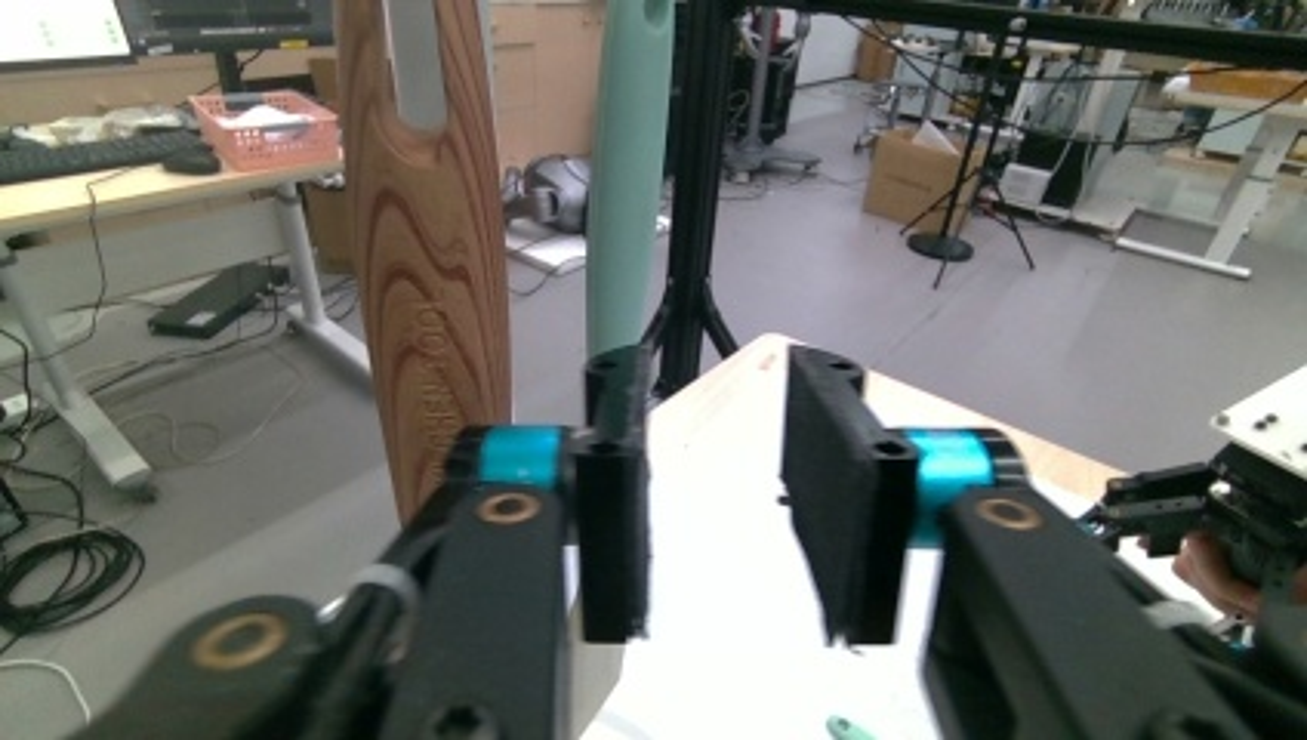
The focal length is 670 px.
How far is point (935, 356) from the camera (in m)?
2.079
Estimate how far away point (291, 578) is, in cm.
123.8
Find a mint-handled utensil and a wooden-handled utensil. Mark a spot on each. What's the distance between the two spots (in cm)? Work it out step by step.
Mint-handled utensil: pixel (627, 171), depth ≈ 11.2 cm
Wooden-handled utensil: pixel (423, 263), depth ≈ 10.0 cm
Gap in the image plane ≈ 3.5 cm
Depth gap = 11.2 − 10.0 = 1.2 cm
Distance = √(gap in the image plane² + depth gap²) = √(3.5² + 1.2²) = 3.7 cm
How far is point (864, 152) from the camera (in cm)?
401.6
